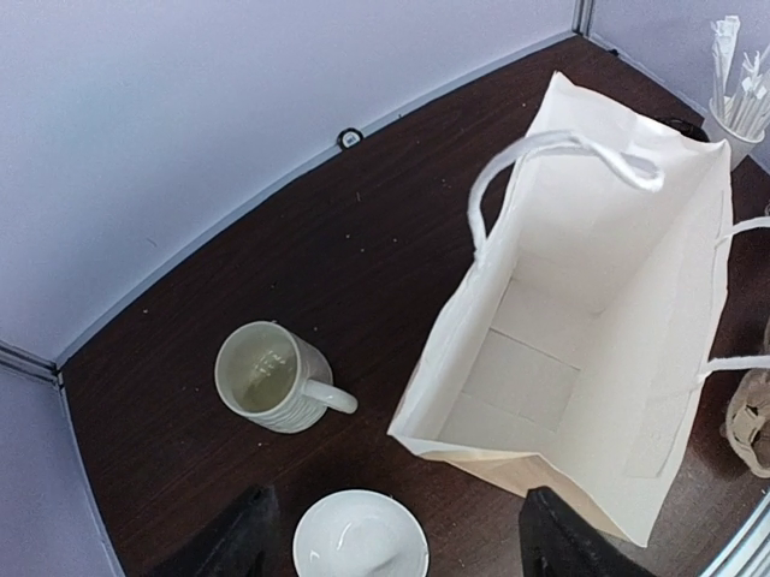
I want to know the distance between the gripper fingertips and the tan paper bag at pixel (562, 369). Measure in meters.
0.344 meters away.
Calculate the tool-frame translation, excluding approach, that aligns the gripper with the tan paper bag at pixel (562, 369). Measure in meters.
You'd move 0.168 meters to the right and 0.140 meters down.
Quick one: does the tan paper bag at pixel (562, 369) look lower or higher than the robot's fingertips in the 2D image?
In the 2D image, the tan paper bag at pixel (562, 369) appears higher than the robot's fingertips.
